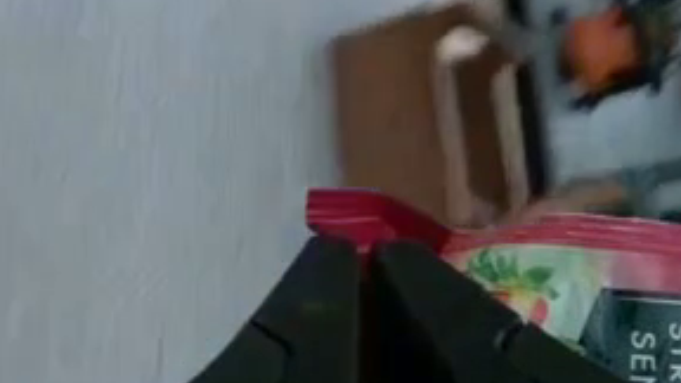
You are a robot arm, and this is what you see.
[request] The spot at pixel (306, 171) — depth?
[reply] 29.8 centimeters
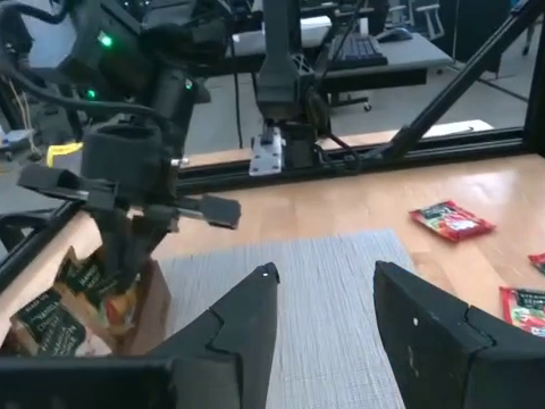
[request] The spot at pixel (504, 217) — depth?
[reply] 41.0 centimeters
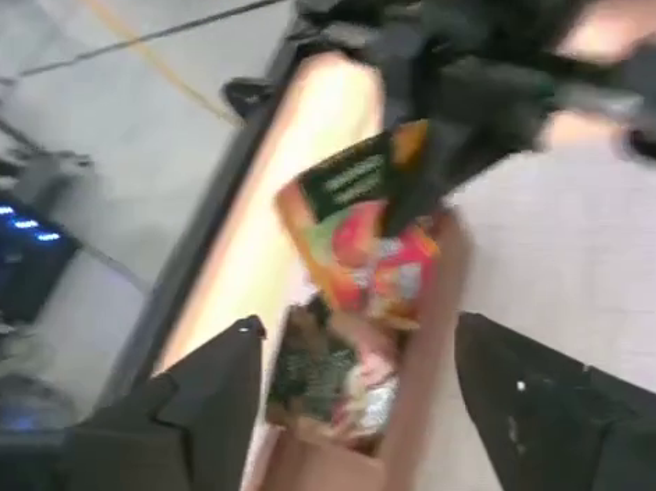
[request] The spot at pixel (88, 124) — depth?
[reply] 289.6 centimeters
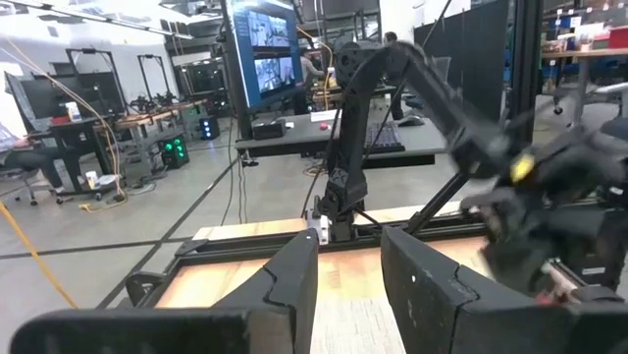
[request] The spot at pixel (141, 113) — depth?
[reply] 453.7 centimeters
